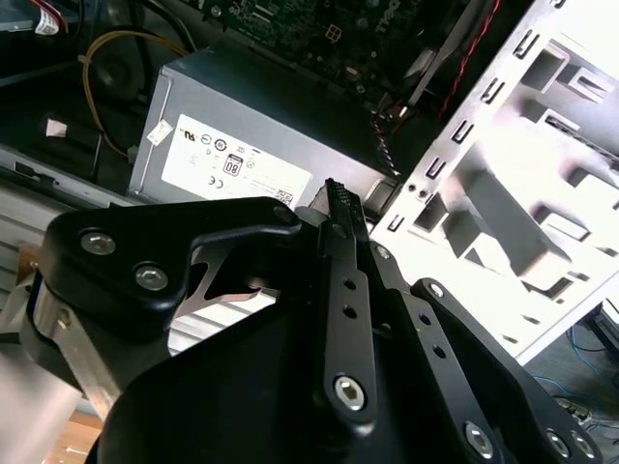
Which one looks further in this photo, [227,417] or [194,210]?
[194,210]

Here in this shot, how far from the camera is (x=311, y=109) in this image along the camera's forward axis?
260 millimetres

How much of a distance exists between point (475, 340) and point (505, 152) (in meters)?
0.31

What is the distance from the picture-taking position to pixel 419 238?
42.1cm

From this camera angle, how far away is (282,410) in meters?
0.07

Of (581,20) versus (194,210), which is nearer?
(194,210)

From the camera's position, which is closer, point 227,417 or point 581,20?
point 227,417

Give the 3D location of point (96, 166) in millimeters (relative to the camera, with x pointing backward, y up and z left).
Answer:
(-222, 36, 124)

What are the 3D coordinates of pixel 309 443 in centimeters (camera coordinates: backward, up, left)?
(-6.2, -3.5, 0.0)

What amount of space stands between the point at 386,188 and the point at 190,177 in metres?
0.11

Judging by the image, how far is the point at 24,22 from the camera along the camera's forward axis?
0.25m

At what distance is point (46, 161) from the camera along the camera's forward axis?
216mm

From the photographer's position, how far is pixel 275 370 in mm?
72

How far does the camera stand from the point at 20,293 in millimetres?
437

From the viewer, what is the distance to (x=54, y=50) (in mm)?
284

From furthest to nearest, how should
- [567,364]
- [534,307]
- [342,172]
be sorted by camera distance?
[567,364] > [534,307] > [342,172]

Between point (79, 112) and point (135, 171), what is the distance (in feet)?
0.45

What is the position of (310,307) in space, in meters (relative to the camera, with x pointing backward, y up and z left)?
(-0.090, -0.019, -0.001)

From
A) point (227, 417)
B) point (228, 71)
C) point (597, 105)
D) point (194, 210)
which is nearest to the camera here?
point (227, 417)

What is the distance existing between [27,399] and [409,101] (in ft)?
1.47

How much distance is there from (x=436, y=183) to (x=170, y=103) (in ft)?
0.48

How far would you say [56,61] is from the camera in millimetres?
294

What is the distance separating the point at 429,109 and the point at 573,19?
21.1 centimetres
